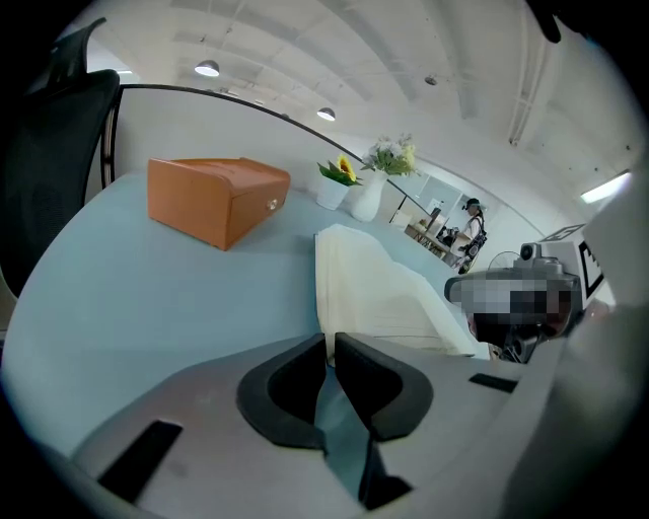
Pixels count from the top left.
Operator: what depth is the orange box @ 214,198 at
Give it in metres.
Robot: 0.131 metres
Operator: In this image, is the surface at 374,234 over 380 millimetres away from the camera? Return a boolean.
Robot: true
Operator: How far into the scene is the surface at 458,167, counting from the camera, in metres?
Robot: 2.376 metres
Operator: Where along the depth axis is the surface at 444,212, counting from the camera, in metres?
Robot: 3.004 metres
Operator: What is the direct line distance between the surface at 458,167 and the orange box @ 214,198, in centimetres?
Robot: 413.5 centimetres
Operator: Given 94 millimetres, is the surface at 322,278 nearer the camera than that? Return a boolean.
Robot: false
